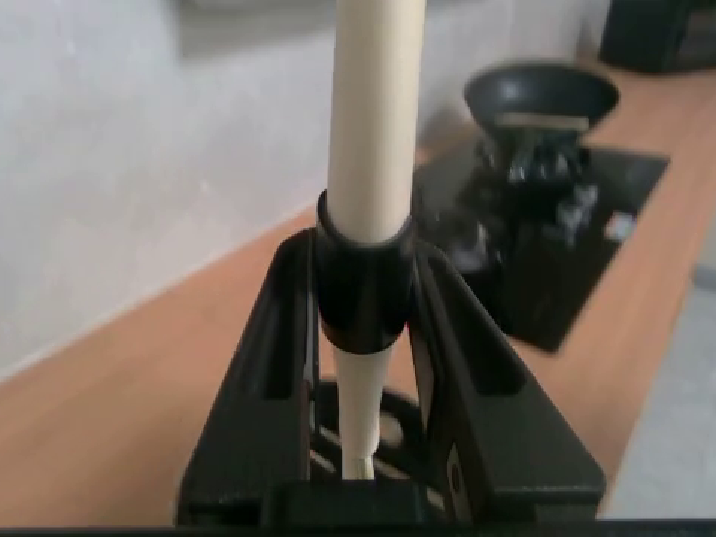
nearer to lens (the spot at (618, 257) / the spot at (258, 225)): spot at (618, 257)
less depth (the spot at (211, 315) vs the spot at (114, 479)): spot at (114, 479)
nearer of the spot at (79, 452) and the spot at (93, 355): spot at (79, 452)
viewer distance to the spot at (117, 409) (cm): 52
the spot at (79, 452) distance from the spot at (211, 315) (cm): 25
